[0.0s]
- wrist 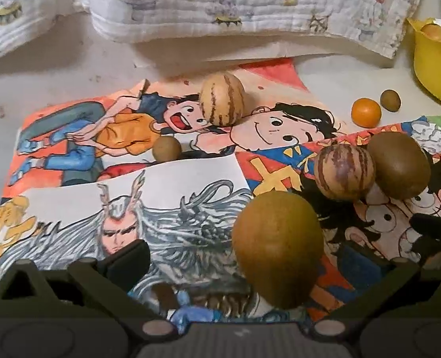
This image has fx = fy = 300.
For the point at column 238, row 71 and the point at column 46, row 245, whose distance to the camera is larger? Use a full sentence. In terms of distance to the camera, between the point at column 238, row 71 and the point at column 46, row 245 the larger belongs to the point at column 238, row 71.
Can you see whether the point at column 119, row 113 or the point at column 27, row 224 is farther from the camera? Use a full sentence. From the camera's viewpoint, the farther of the point at column 119, row 113 and the point at column 27, row 224 is the point at column 119, row 113.
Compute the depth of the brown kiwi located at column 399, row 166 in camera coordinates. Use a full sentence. The z-distance from the camera to the brown kiwi located at column 399, row 166 is 0.204 metres.
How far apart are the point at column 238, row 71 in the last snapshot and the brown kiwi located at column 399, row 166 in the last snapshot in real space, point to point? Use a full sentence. The actual distance between the point at column 238, row 71 in the last snapshot and the brown kiwi located at column 399, row 166 in the last snapshot is close to 0.247 metres.
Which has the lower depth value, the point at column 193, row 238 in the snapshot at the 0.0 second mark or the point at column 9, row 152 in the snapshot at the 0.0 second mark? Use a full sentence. Looking at the point at column 193, row 238 in the snapshot at the 0.0 second mark and the point at column 9, row 152 in the snapshot at the 0.0 second mark, the camera sits closer to the point at column 193, row 238 in the snapshot at the 0.0 second mark.
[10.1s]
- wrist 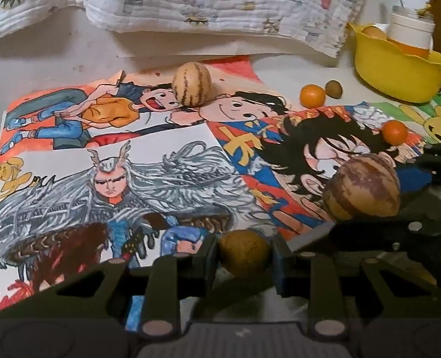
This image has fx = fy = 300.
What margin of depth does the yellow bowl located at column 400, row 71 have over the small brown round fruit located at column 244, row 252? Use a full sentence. The depth of the yellow bowl located at column 400, row 71 exceeds that of the small brown round fruit located at column 244, row 252 by 0.243 metres.
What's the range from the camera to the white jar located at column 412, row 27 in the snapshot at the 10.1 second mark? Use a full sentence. The white jar located at column 412, row 27 in the snapshot at the 10.1 second mark is at a depth of 0.359 metres.
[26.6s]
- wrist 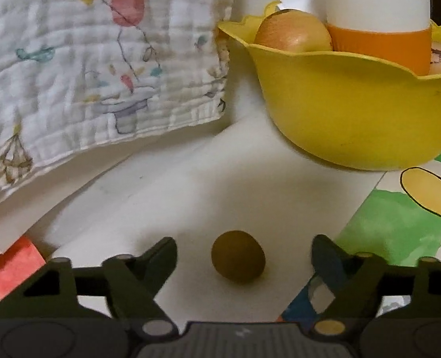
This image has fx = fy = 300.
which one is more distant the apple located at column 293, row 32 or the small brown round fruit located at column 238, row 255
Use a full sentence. Of the apple located at column 293, row 32 and the small brown round fruit located at column 238, row 255, the one sitting further away is the apple.
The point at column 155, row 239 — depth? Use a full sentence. The distance between the camera and the point at column 155, row 239 comes out to 0.188 metres.
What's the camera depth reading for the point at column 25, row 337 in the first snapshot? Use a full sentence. The range from the camera to the point at column 25, row 337 in the first snapshot is 0.048 metres.
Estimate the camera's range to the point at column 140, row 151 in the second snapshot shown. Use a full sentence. The depth of the point at column 140, row 151 in the second snapshot shown is 0.277 metres.
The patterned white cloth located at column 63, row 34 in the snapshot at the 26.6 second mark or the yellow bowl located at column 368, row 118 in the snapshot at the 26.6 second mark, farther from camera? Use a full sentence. Looking at the patterned white cloth located at column 63, row 34 in the snapshot at the 26.6 second mark and the yellow bowl located at column 368, row 118 in the snapshot at the 26.6 second mark, the one further back is the yellow bowl.
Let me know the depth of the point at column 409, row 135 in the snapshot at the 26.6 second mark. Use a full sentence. Seen from the camera, the point at column 409, row 135 in the snapshot at the 26.6 second mark lies at a depth of 0.155 metres.
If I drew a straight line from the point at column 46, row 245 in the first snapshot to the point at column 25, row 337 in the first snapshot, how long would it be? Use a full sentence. Taking depth into account, the point at column 46, row 245 in the first snapshot and the point at column 25, row 337 in the first snapshot are 0.177 metres apart.
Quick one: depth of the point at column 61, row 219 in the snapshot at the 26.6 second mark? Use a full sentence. The camera sees the point at column 61, row 219 in the snapshot at the 26.6 second mark at a depth of 0.190 metres.
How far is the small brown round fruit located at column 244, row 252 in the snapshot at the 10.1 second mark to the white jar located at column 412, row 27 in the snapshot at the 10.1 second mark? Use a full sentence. Going straight from the small brown round fruit located at column 244, row 252 in the snapshot at the 10.1 second mark to the white jar located at column 412, row 27 in the snapshot at the 10.1 second mark covers 0.466 metres.
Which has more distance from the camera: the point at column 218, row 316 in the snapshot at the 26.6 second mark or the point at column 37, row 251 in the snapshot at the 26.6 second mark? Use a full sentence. Depth comparison of the point at column 37, row 251 in the snapshot at the 26.6 second mark and the point at column 218, row 316 in the snapshot at the 26.6 second mark: the farther is the point at column 37, row 251 in the snapshot at the 26.6 second mark.
